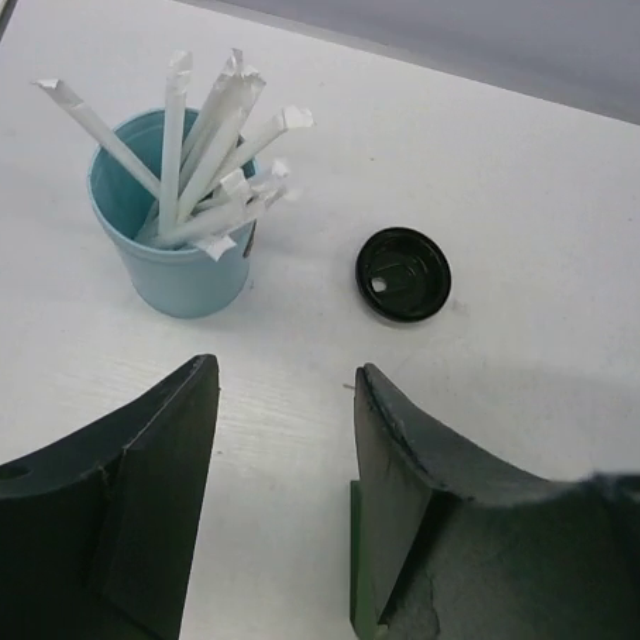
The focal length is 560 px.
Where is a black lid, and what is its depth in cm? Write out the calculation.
Pixel: (401, 265)
Opposite edges: (368, 240), (438, 310)
Apparent size = √((438 − 368)² + (310 − 240)²) = 99 px
True size ≈ 8.9 cm
Distance = focal length × true size / apparent size = 560 × 8.9 / 99 = 50.3 cm
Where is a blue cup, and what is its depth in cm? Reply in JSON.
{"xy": [182, 284], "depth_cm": 39.8}
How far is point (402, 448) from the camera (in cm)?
8.6
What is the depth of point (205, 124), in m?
0.351
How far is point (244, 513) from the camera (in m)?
0.448
